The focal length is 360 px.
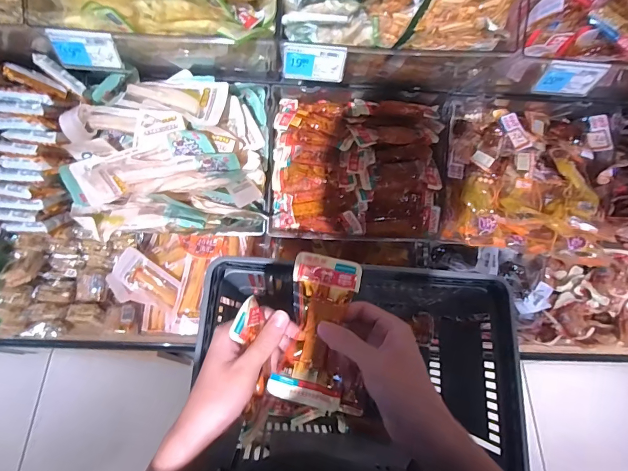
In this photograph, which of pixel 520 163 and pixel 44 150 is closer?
pixel 44 150

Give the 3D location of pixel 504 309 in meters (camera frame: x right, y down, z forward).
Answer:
(0.300, 0.118, 0.583)

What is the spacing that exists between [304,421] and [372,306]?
1.448ft

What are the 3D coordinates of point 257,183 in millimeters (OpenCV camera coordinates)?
(-95, -86, 597)

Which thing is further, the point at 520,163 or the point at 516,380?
the point at 520,163

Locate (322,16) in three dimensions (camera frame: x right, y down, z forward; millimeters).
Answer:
(9, -246, 408)

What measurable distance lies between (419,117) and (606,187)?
14.33 inches

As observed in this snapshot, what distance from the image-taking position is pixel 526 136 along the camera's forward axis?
24.94 inches

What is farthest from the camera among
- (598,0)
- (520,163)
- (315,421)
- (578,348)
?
(578,348)

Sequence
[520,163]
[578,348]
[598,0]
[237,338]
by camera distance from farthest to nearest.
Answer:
[578,348] > [520,163] > [598,0] > [237,338]

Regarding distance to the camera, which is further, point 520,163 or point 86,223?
point 520,163

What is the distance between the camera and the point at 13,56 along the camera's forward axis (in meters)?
0.55

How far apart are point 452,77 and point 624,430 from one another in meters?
1.51

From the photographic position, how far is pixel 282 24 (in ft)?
1.41

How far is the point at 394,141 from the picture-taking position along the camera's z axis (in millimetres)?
602

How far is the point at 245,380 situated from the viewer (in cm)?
33.0

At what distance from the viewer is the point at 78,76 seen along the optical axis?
1.835 ft

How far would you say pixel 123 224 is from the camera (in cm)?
56.2

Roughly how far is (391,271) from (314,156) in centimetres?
22.9

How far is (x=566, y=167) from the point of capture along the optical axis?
65.7cm

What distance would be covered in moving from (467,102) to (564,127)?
0.17 m

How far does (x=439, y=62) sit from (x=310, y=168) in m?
0.24

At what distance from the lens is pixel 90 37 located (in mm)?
425
